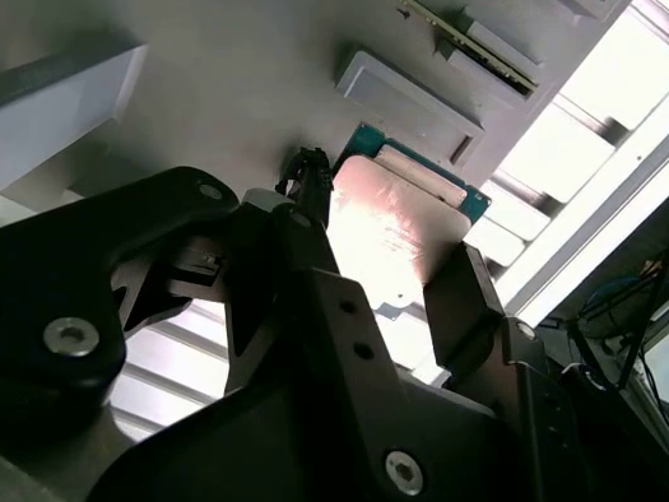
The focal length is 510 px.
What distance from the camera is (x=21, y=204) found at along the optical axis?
0.23 m

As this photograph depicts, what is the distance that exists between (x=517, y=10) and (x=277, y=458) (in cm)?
17.4

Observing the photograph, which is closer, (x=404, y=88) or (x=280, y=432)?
(x=280, y=432)

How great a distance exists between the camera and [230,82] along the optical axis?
0.20 meters

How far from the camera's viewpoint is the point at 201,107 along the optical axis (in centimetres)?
20.2

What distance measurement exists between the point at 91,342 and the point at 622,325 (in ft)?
4.56

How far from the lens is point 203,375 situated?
0.29 metres

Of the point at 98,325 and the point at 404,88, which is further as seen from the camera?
the point at 404,88

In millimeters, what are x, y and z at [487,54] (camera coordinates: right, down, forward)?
(50, -64, 163)

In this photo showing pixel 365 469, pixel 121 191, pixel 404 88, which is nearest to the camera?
pixel 365 469

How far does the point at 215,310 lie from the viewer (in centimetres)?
26.5

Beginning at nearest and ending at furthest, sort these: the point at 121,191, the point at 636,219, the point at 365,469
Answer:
1. the point at 365,469
2. the point at 121,191
3. the point at 636,219

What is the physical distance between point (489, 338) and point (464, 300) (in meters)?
0.02

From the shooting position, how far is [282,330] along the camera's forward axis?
9.0 centimetres

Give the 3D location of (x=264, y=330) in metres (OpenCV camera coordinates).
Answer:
(-0.013, 0.015, 0.097)

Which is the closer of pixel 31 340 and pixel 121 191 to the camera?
pixel 31 340

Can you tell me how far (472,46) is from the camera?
0.16 m

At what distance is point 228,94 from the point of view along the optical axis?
0.653ft

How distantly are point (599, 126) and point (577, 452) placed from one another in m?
0.17

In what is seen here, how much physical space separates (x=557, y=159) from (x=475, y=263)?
9.7 cm

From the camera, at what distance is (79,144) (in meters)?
0.21

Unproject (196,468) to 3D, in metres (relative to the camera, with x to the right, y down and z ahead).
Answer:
(-0.017, 0.026, 0.061)

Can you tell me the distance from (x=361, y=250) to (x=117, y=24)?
0.414ft
